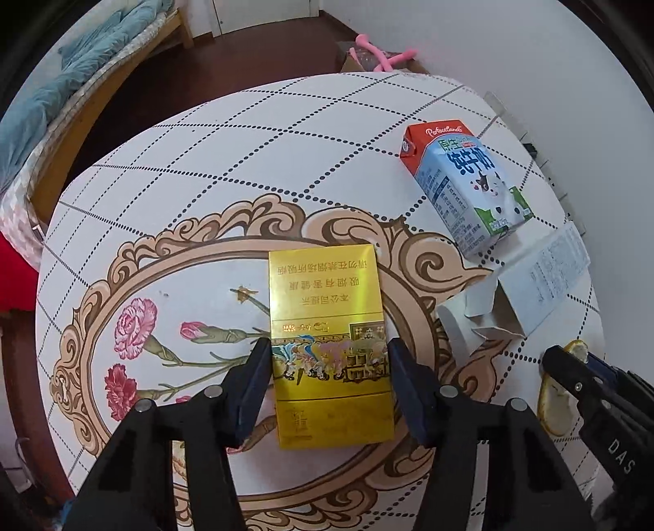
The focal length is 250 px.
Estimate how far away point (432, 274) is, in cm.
13.4
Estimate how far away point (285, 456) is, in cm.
10.6
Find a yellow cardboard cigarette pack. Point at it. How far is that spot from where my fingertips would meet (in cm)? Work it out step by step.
Where the fingertips would meet: at (328, 342), depth ≈ 13.1 cm
Yellow cardboard cigarette pack: at (330, 356), depth ≈ 10.8 cm
Ahead = object depth - fingertip depth = 10.8 - 13.1 = -2.3 cm
Right of the fingertips ≈ 0.1 cm
Down from the fingertips ≈ 0.1 cm
Straight-line distance = √(ahead² + right² + down²) = √((-2.3)² + 0.1² + 0.1²) = 2.3 cm
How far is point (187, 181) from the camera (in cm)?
15.6
